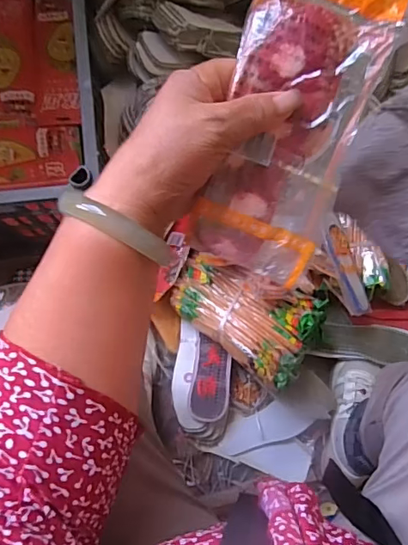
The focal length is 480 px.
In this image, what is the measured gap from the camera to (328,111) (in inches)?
12.01

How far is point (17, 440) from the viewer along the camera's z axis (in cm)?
27.3

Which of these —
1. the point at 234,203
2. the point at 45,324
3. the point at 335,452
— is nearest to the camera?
the point at 45,324

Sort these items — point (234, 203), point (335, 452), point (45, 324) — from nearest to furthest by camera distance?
point (45, 324) → point (234, 203) → point (335, 452)

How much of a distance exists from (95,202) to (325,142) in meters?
0.15

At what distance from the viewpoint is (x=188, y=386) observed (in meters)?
0.75

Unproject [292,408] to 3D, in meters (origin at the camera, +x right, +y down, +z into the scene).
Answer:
(0.140, 0.215, 0.731)

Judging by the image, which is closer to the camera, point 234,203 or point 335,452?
point 234,203

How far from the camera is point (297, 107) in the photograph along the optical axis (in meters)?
0.30

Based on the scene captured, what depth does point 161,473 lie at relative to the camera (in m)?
0.42

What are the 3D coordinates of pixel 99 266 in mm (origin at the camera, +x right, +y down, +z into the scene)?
(-59, -2, 286)

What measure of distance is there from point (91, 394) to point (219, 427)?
0.52 metres

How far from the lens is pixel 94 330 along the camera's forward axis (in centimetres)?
28.6

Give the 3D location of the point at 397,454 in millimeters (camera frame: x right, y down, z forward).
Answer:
(175, 165, 408)

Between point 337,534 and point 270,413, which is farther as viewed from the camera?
point 270,413

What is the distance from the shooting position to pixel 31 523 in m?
0.26

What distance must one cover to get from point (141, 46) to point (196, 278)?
337mm

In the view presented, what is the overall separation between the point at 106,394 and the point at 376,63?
0.858 feet

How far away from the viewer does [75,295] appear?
0.28 metres

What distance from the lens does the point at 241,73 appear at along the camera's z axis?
0.30m

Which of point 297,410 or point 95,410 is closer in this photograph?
point 95,410

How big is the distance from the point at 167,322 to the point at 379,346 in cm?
35.3

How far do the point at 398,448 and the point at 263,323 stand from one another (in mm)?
317
